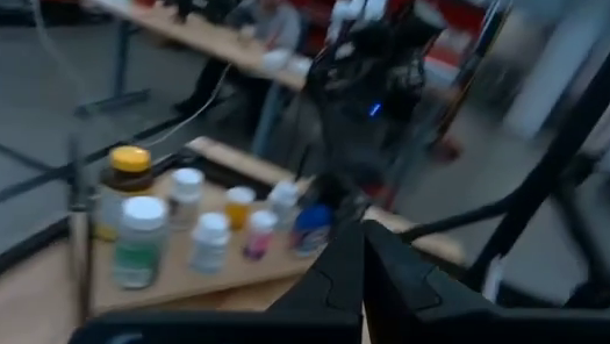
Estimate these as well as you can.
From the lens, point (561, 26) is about 3.84 m away.
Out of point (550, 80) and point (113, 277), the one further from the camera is point (550, 80).
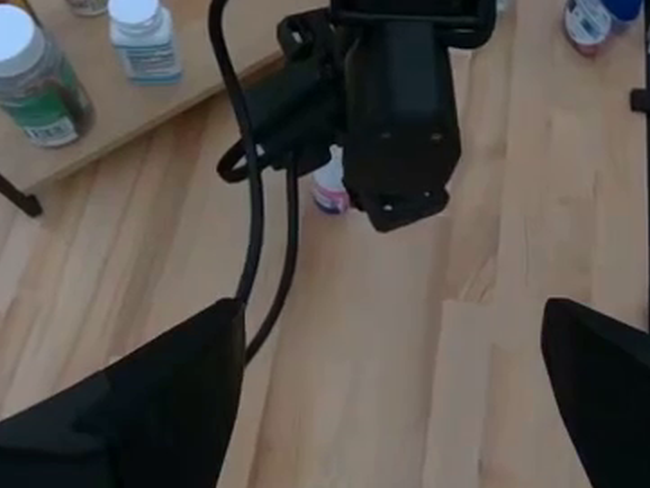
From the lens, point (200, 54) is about 0.55 m away.
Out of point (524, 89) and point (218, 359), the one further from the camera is point (524, 89).
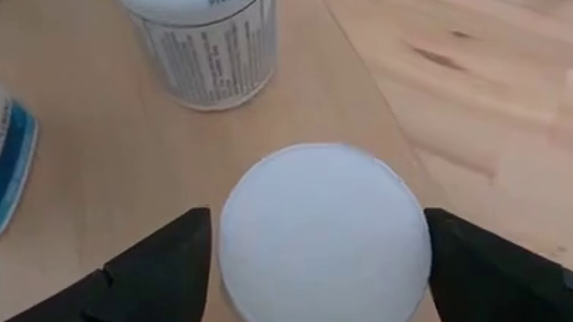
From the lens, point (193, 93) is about 0.17 m away.
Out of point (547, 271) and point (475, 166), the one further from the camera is point (475, 166).
